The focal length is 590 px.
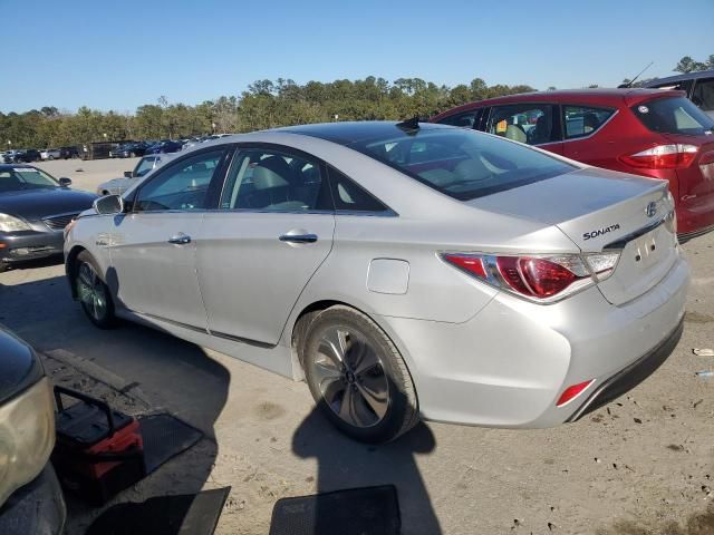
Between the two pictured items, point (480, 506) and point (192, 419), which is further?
point (192, 419)

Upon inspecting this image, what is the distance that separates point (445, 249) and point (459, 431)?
1185 millimetres

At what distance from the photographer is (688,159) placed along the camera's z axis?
483 cm

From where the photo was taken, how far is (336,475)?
9.37 ft

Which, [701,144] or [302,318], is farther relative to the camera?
[701,144]

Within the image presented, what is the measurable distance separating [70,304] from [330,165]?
4205 mm

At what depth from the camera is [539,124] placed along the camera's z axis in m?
6.10

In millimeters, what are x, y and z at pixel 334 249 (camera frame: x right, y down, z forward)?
(-113, -91, 2908)

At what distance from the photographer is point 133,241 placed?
14.1 ft

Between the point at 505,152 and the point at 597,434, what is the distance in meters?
1.67

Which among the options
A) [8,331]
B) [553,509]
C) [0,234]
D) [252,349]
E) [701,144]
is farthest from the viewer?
[0,234]

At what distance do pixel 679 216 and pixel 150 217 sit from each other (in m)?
4.13

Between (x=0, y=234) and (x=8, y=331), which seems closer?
(x=8, y=331)

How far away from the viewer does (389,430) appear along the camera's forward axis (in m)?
2.87

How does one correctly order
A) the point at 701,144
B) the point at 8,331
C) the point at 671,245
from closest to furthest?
the point at 8,331 → the point at 671,245 → the point at 701,144

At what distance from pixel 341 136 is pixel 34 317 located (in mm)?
4075

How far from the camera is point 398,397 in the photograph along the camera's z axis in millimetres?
2754

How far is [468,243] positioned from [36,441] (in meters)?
1.70

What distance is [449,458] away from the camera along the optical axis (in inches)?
115

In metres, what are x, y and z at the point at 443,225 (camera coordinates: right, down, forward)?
(0.38, -0.18, 2.59)

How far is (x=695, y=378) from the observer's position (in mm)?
3492

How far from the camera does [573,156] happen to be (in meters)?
5.57

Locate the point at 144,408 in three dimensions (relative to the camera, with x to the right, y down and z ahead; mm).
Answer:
(-1332, 885, 3686)
